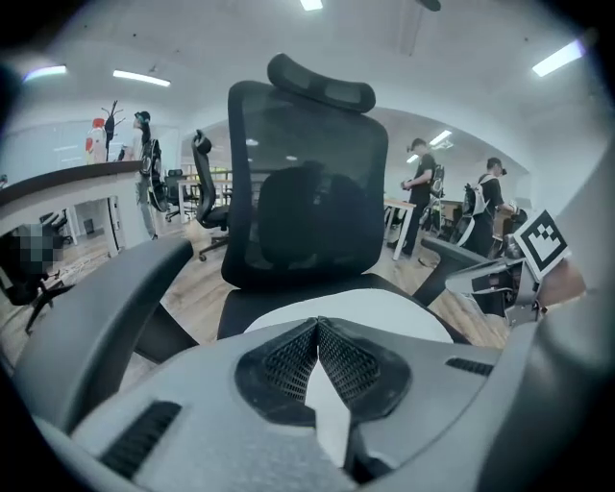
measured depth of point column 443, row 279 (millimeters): 306
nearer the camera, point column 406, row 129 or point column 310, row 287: point column 310, row 287
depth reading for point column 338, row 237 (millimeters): 390
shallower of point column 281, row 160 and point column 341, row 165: point column 281, row 160
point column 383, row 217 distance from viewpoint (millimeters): 441
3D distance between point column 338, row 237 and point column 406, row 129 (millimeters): 5159
